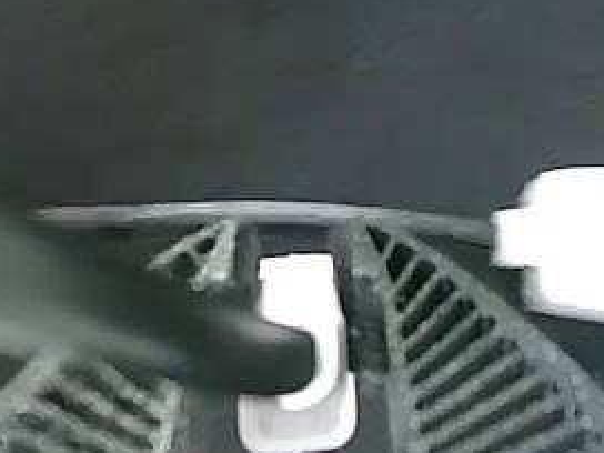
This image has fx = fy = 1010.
The depth of the spot at [374, 43] is 22.0 cm.
The Euclidean distance from the spot at [569, 123] to the spot at [447, 189] measures 3.2 cm.
The z-distance from the camera to the spot at [447, 189] is 21.4 cm.
The camera sees the spot at [569, 123] at a depth of 21.8 cm.
The distance between the camera and the spot at [551, 129] comes out to 21.7 cm.
